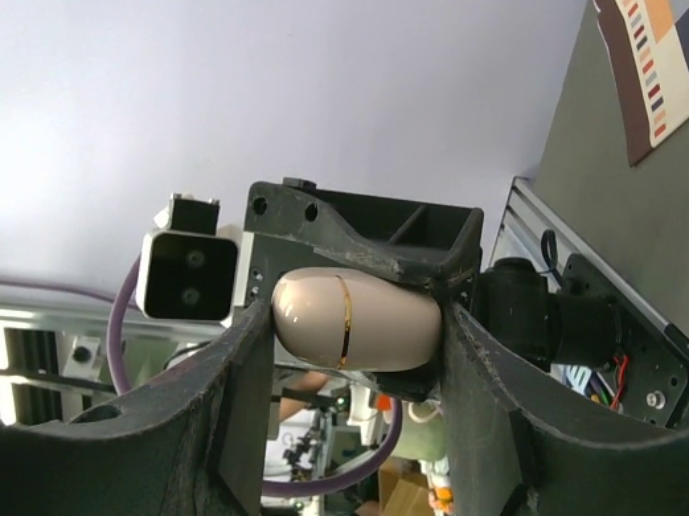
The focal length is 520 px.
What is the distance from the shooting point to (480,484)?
0.289 ft

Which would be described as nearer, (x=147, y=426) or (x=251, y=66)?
(x=147, y=426)

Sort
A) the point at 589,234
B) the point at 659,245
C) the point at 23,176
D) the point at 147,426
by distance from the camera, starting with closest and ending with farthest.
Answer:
the point at 147,426, the point at 659,245, the point at 589,234, the point at 23,176

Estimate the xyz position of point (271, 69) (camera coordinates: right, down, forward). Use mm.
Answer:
(-88, -230, 628)

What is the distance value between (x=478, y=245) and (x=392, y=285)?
62 mm

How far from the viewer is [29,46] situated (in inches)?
23.80

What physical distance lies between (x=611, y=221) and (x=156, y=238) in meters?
0.410

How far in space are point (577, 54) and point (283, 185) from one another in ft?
1.610

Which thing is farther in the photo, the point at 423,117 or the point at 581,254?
the point at 423,117

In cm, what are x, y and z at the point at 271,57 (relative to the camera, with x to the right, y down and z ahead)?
(-8.7, -24.2, 62.2)

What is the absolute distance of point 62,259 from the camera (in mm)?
733

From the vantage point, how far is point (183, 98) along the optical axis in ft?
2.098

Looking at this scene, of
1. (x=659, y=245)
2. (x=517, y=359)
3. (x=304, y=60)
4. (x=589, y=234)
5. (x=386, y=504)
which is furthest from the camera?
(x=386, y=504)

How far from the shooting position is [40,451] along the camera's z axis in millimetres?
44

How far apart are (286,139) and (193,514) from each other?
2.059 feet

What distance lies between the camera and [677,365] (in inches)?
14.18

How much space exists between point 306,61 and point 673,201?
0.432m

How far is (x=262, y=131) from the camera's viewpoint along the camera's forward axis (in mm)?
663

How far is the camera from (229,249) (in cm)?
25.8

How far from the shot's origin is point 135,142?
2.170 feet

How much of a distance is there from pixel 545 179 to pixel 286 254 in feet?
1.590

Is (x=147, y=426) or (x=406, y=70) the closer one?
(x=147, y=426)

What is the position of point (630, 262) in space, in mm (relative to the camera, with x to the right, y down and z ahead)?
(252, 4, 441)
